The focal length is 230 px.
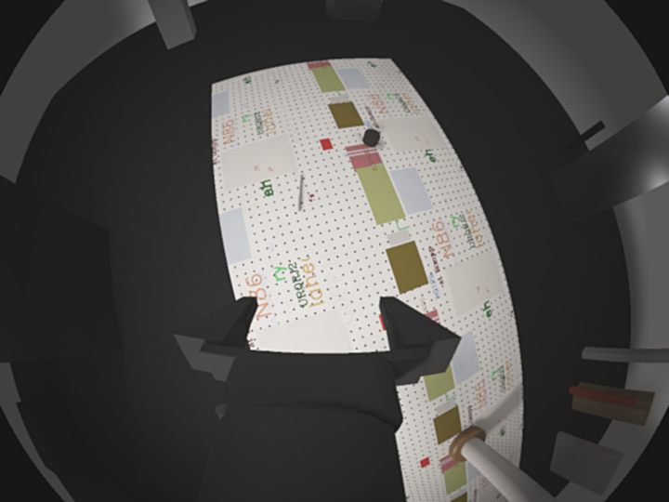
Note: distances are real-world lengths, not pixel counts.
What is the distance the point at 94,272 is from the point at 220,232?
801 millimetres

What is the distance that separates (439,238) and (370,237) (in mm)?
133

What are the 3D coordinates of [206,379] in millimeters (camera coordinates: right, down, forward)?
(-598, 602, 838)

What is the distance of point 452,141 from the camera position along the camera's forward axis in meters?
1.241

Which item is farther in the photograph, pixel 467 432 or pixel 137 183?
pixel 137 183

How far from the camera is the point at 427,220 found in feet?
1.292

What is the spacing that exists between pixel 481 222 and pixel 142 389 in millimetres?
1613

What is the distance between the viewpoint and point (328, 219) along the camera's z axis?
1.231ft

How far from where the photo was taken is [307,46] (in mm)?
1335

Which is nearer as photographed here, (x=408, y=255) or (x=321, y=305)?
(x=321, y=305)

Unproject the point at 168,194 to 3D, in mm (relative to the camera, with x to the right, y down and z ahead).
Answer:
(-901, -306, 992)

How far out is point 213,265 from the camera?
3.119 ft

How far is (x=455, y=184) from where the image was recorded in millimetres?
419

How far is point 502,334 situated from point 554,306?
1484 mm

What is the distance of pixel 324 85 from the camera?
1.451ft

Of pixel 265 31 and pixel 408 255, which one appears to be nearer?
pixel 408 255

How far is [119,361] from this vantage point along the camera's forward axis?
2.536 feet
